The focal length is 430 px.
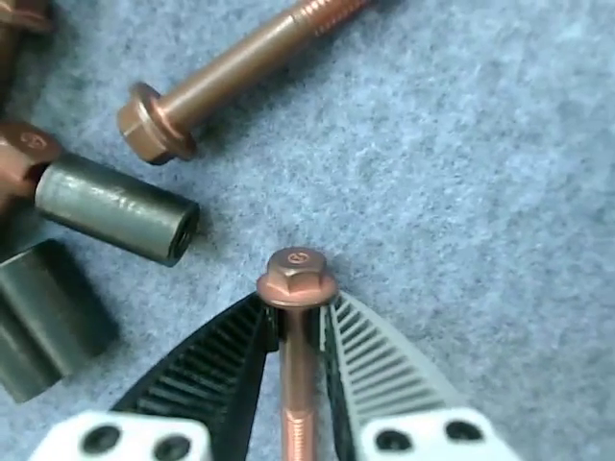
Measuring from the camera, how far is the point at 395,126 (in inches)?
4.06

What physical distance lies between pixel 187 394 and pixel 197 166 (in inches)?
2.14

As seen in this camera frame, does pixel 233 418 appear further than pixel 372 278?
No

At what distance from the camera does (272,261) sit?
107mm

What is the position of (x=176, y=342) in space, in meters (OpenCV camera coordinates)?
(-0.038, 0.033, 0.127)

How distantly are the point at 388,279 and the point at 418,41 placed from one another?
0.058 meters

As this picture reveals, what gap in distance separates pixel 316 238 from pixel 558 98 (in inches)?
2.56

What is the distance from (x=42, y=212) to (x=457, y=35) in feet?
0.336

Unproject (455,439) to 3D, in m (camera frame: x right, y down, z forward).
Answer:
(0.025, 0.035, 0.073)

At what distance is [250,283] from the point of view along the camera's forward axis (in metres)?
0.119

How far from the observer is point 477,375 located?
122 millimetres

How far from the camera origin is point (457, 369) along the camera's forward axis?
0.121 m

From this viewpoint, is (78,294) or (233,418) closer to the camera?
(233,418)

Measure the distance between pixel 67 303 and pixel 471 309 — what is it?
10.5 cm

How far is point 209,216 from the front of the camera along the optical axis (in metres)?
0.114

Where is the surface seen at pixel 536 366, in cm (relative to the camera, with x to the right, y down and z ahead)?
(6.3, 3.7, 11.9)

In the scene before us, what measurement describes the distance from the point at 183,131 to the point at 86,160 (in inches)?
1.05

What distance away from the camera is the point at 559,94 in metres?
0.098

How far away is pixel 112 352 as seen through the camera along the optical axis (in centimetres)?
12.9

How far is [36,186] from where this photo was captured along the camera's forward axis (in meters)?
0.102
